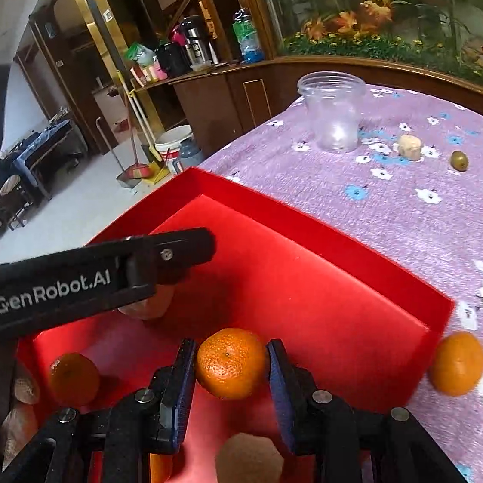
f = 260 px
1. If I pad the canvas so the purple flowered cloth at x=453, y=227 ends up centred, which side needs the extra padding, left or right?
right
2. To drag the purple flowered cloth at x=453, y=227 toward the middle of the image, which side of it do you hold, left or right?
left
